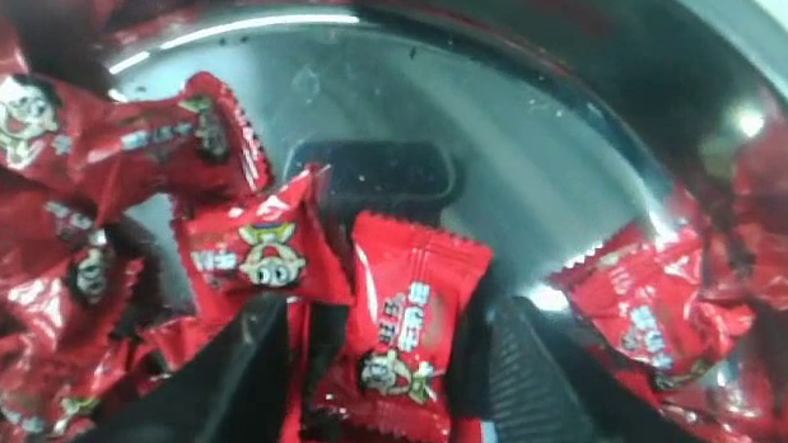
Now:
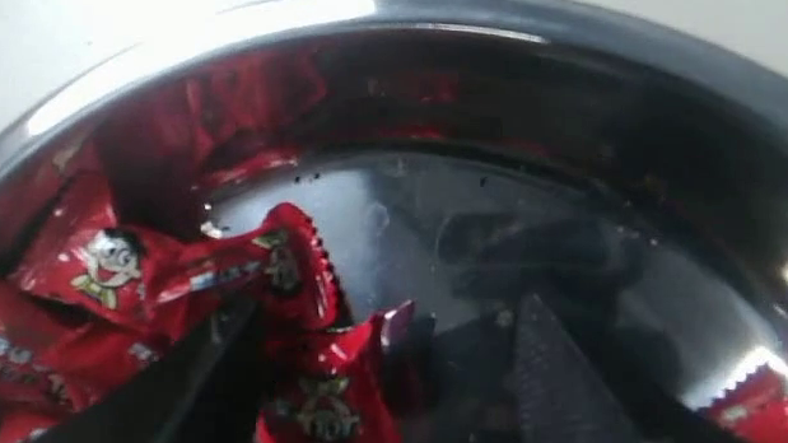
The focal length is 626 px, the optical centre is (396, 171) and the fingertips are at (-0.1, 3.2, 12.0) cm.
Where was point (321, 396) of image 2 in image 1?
[266, 245]
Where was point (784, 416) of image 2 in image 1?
[654, 253]
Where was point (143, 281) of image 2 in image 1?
[61, 135]
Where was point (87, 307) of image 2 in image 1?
out of view
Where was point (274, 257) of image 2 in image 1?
[203, 121]
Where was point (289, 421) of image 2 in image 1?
[233, 273]
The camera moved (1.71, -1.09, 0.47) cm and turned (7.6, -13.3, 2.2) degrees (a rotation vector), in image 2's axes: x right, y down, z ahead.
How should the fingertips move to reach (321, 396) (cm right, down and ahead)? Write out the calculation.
Same point in image 1: (266, 245)
Lens distortion: small
Corrected for the turn = (266, 245) rotated by (-7.6, 13.3, -2.2) degrees = (416, 331)
Parallax in x = 416 − 321 = 95 px
Pixels from centre = 416 − 396 = 20 px
Depth = (focal length × move right − pixels from centre × move ahead) ÷ parallax = (626 × 1.71 − 20 × 0.47) ÷ 95 = (1070.46 − 9.4) ÷ 95 = 1061.06 ÷ 95 = 11.2 cm
Right of the camera = (x − centre x) × depth ÷ focal length = (321 − 396) × 11.2 ÷ 626 = -1.3 cm
Down from the camera = (y − centre y) × depth ÷ focal length = (396 − 171) × 11.2 ÷ 626 = 4.0 cm
Offset = (right, down, depth) − fingertips = (-1.3, 4.0, 11.2) − (-0.1, 3.2, 12.0) = (-1.2, 0.8, -0.8) cm
Between the fingers? yes
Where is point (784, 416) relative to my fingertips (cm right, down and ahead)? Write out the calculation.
Same point in image 1: (654, 253)
Lens distortion: small
Corrected for the turn = (654, 253) rotated by (-7.6, 13.3, -2.2) degrees = (862, 343)
Parallax in x = 862 − 784 = 78 px
Pixels from centre = 862 − 396 = 466 px
Depth = (focal length × move right − pixels from centre × move ahead) ÷ parallax = (626 × 1.71 − 466 × 0.47) ÷ 78 = (1070.46 − 219.02) ÷ 78 = 851.44 ÷ 78 = 10.9 cm
Right of the camera = (x − centre x) × depth ÷ focal length = (784 − 396) × 10.9 ÷ 626 = 6.8 cm
Down from the camera = (y − centre y) × depth ÷ focal length = (416 − 171) × 10.9 ÷ 626 = 4.3 cm
Offset = (right, down, depth) − fingertips = (6.8, 4.3, 10.9) − (-0.1, 3.2, 12.0) = (6.9, 1.1, -1.1) cm
Between the fingers? no
